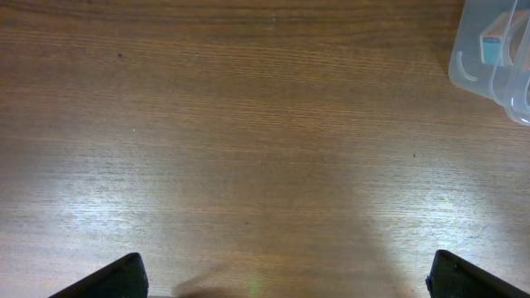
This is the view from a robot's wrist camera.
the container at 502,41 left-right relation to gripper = right
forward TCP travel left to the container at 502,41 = 5.1 inches
